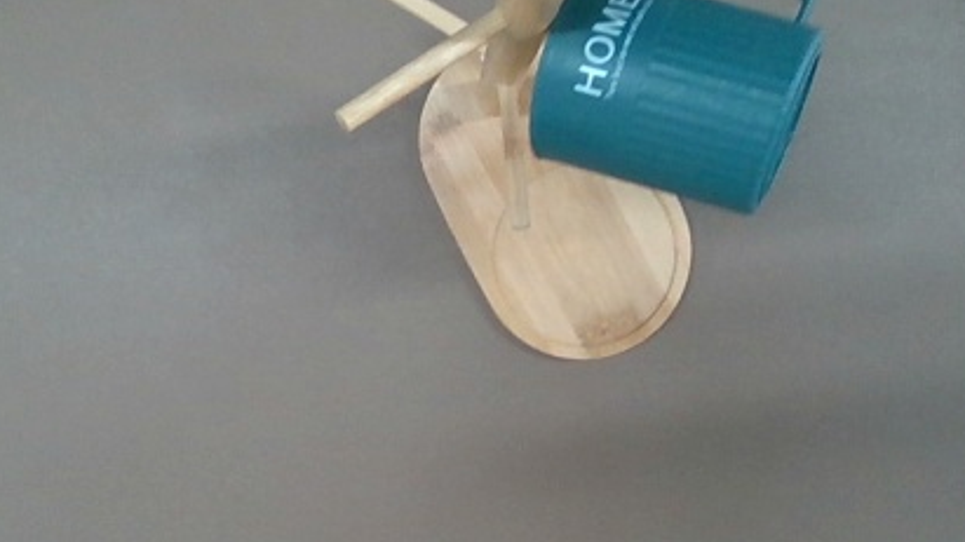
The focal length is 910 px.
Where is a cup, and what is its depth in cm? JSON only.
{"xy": [667, 87], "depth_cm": 34.6}
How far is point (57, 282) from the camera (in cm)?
61.9
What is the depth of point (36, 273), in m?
0.62
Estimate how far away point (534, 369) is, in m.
0.62
